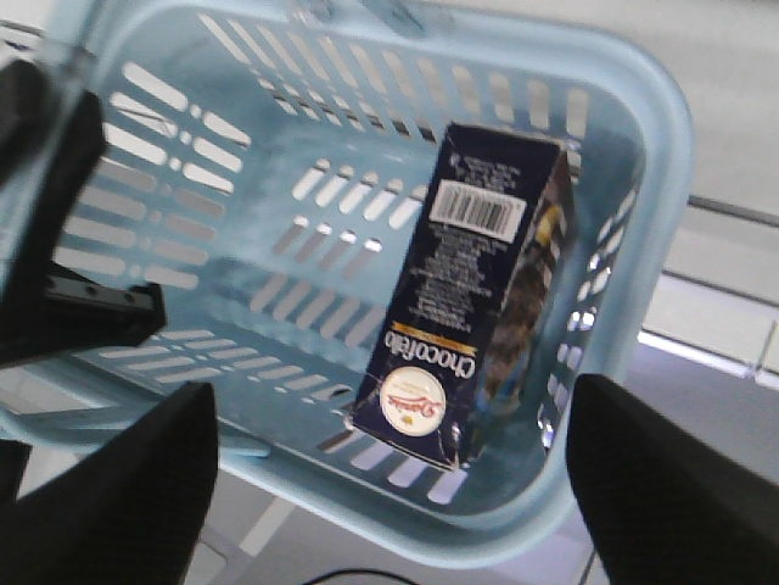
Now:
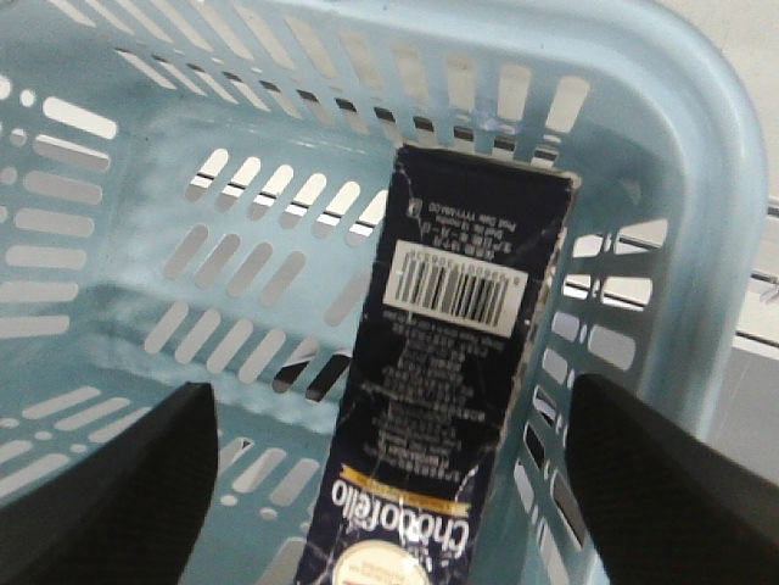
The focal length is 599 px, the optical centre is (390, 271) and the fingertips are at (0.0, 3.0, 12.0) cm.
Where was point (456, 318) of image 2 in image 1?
[476, 228]
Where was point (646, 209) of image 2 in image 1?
[626, 189]
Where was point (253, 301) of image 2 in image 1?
[337, 275]
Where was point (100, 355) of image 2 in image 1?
[216, 310]
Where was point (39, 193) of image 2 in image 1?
[192, 179]
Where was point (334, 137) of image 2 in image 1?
[411, 150]
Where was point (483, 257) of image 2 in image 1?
[497, 190]
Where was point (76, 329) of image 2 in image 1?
[201, 287]
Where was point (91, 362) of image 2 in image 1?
[210, 314]
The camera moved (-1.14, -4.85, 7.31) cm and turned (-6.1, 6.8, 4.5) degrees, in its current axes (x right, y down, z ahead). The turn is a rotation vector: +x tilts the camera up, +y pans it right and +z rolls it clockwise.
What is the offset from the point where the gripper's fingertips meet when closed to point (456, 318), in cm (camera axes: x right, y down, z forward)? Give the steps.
In image 1: (476, 228)
Lens distortion: small
Corrected for the turn = (476, 228) rotated by (6.1, -6.8, -4.5) degrees = (399, 160)
Disparity in y = 160 - 318 = -158 px
Pixels from centre = 160 - 271 = -111 px
Depth = (focal length * move down - pixels from centre * move ahead) / disparity = (599 * (-4.85) - (-111) * 7.31) / (-158) = (-2905.15 - (-811.41)) / (-158) = -2093.74 / (-158) = 13.3 cm
Right of the camera = (x - centre x) * depth / focal length = (456 - 390) * 13.3 / 599 = 1.5 cm
Down from the camera = (y - centre y) * depth / focal length = (318 - 271) * 13.3 / 599 = 1.0 cm
Offset = (right, down, depth) - fingertips = (1.5, 1.0, 13.3) - (0.0, 3.0, 12.0) = (1.5, -2.0, 1.3) cm
Between the fingers? no
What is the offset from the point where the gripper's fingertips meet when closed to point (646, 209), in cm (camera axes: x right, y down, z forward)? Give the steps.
In image 1: (626, 189)
Lens distortion: small
Corrected for the turn = (626, 189) rotated by (6.1, -6.8, -4.5) degrees = (542, 112)
Disparity in x = 542 - 646 = -104 px
Pixels from centre = 542 - 390 = 152 px
Depth = (focal length * move right - pixels from centre * move ahead) / disparity = (599 * (-1.14) - 152 * 7.31) / (-104) = (-682.86 - 1111.12) / (-104) = -1793.98 / (-104) = 17.2 cm
Right of the camera = (x - centre x) * depth / focal length = (646 - 390) * 17.2 / 599 = 7.4 cm
Down from the camera = (y - centre y) * depth / focal length = (209 - 271) * 17.2 / 599 = -1.8 cm
Offset = (right, down, depth) - fingertips = (7.4, -1.8, 17.2) - (0.0, 3.0, 12.0) = (7.4, -4.8, 5.2) cm
Between the fingers? no
